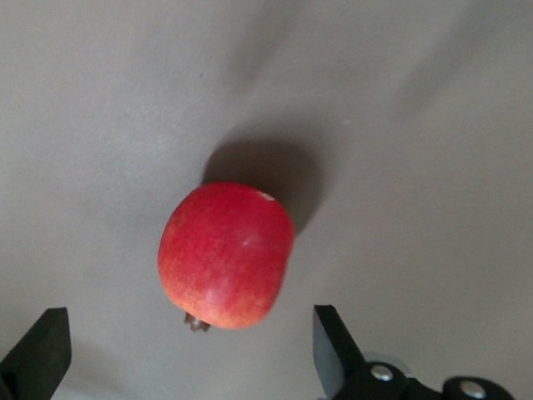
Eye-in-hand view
The sideways correction needed to align the end effector with the red fruit located at [227, 241] is 15 mm right.
The approach-axis offset between the TCP and the red fruit located at [227, 241] is 39 mm.
